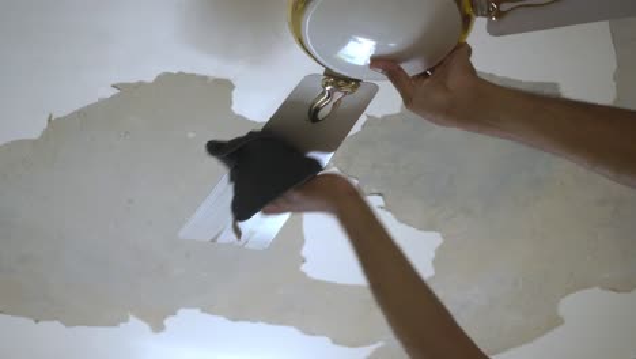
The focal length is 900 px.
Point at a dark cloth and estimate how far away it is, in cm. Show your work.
Location: (261, 170)
Endpoints: (208, 152), (321, 169)
Size in the image = √((321 − 208)² + (169 − 152)²) = 114 px
True size ≈ 19.0 cm
Depth = focal length × true size / size in the image = 900 × 19.0 / 114 = 150.0 cm
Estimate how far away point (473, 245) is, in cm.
215.1
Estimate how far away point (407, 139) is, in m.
1.894
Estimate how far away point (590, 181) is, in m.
1.992
